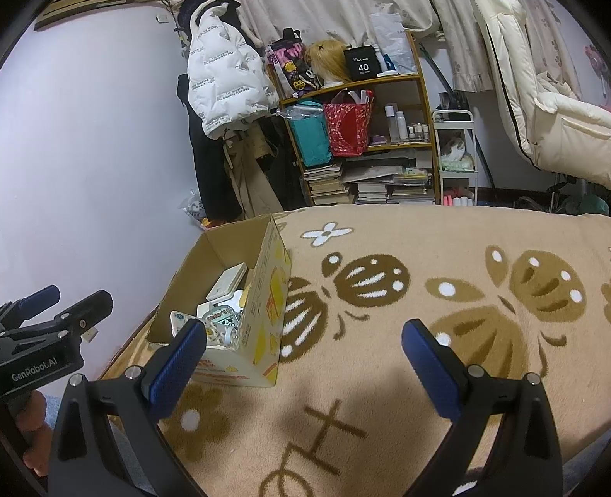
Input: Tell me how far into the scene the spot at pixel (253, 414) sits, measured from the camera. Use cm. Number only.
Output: 22.5
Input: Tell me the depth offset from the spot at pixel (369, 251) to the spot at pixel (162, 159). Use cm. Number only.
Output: 64.6
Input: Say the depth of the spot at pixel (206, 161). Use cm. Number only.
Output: 103.7
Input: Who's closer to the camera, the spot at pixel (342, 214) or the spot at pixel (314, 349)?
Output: spot at pixel (314, 349)
